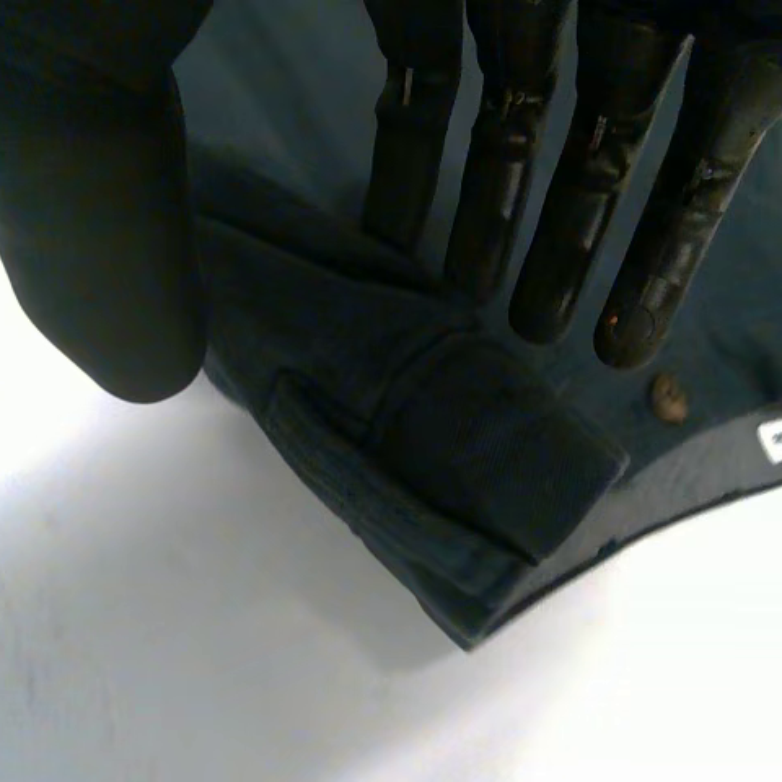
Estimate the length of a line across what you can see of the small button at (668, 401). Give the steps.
Physical span: about 1.9 cm
Edges: (663, 374), (673, 422)
Apparent span = sqrt((673 - 663)^2 + (422 - 374)^2) = 49 px
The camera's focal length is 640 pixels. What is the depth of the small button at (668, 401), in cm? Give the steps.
Distance = focal length * physical span / apparent span = 640 * 1.9 / 49 = 24.8 cm
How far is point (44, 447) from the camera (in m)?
0.160
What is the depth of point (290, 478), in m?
0.181
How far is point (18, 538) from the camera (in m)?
0.150
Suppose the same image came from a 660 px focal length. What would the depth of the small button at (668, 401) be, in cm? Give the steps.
Distance = focal length * physical span / apparent span = 660 * 1.9 / 49 = 25.6 cm
